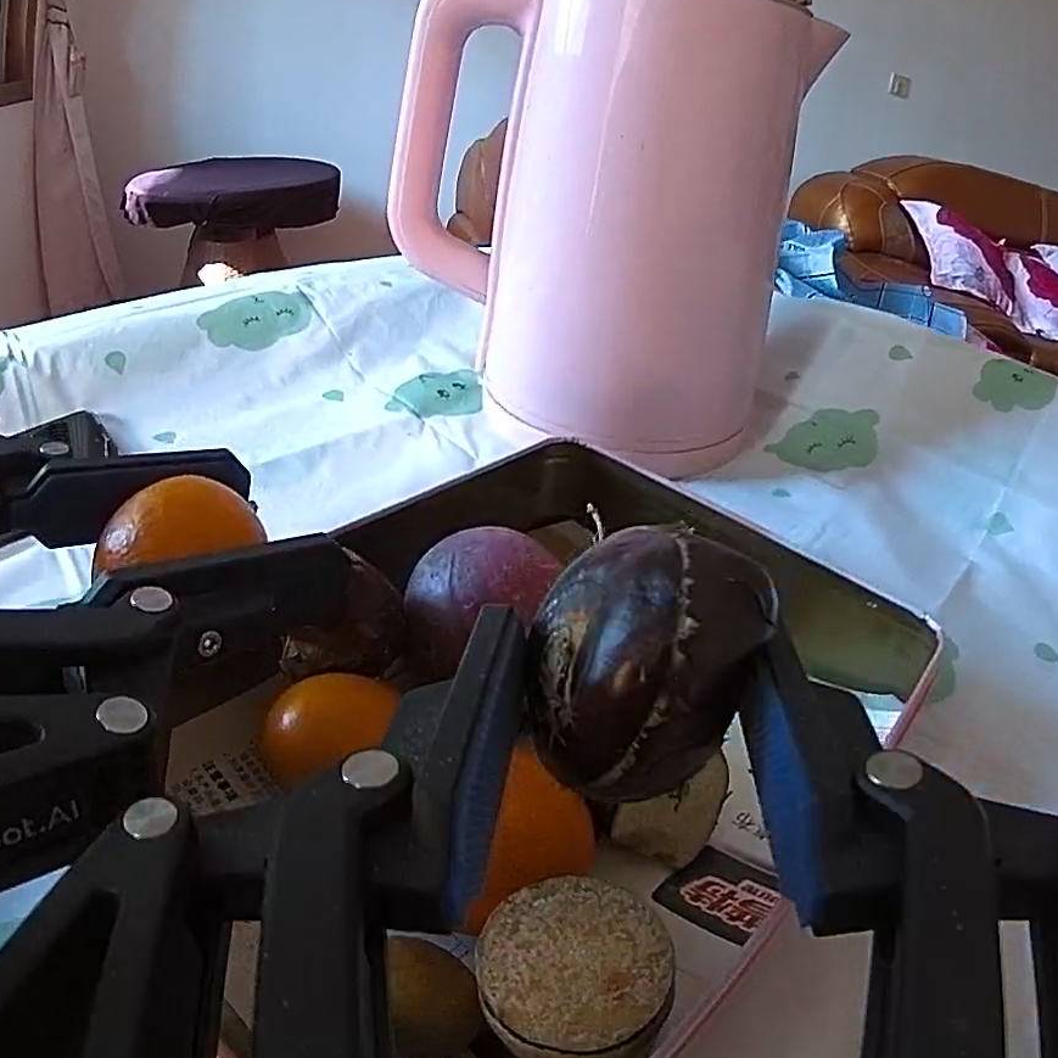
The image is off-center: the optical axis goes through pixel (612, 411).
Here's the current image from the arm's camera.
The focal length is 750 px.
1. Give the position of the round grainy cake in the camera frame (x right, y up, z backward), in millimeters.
[-9, -93, -111]
